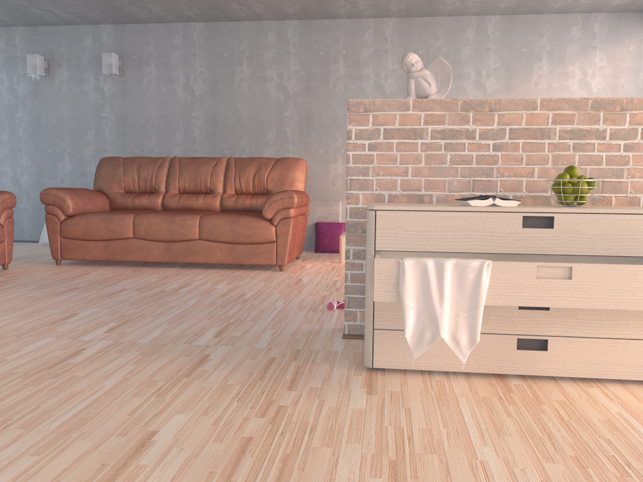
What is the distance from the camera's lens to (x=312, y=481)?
1.28 m

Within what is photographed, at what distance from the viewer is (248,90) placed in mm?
6112

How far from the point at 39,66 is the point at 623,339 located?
6414 mm

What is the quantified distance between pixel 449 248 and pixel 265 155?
14.5ft

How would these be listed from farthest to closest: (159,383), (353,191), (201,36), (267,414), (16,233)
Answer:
(16,233)
(201,36)
(353,191)
(159,383)
(267,414)

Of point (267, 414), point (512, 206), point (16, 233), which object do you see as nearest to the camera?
point (267, 414)

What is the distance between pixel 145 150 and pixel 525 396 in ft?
17.8

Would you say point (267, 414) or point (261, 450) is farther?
point (267, 414)

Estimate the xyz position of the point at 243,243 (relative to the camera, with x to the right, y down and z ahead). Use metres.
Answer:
(-0.62, 0.02, 4.48)

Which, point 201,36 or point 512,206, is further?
point 201,36

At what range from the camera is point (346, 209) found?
2453 mm

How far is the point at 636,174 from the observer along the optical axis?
7.56 feet

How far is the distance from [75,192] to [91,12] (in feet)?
7.26

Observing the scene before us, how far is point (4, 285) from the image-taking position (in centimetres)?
375

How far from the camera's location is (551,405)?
1753 millimetres

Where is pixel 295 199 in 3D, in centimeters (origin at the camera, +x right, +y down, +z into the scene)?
(-21, -33, 440)

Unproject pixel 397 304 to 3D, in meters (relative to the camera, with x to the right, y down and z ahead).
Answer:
(0.28, 0.23, 2.01)

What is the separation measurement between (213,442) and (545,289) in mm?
1092

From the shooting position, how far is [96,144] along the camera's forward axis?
20.9ft

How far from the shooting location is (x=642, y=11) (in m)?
5.58

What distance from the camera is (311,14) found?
5.79 metres

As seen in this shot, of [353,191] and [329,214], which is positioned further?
[329,214]

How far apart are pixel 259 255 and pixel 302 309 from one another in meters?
1.45
